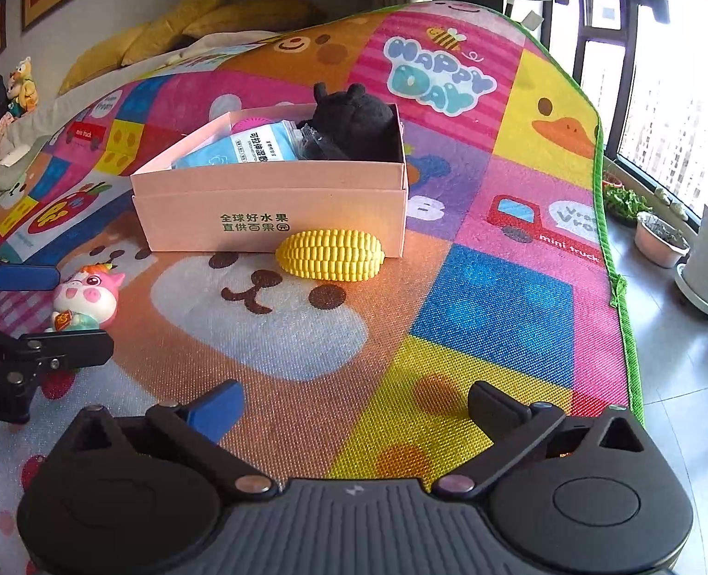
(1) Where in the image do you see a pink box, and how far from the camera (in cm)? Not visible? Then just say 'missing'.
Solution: (267, 203), 20.9 centimeters
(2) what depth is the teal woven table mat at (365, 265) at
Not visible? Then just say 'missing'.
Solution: missing
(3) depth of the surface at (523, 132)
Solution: Approx. 36.1 centimeters.
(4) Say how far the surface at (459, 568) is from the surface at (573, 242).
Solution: Approx. 30.7 centimeters.
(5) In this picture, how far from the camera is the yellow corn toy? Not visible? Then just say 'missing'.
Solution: Approx. 20.2 centimeters.
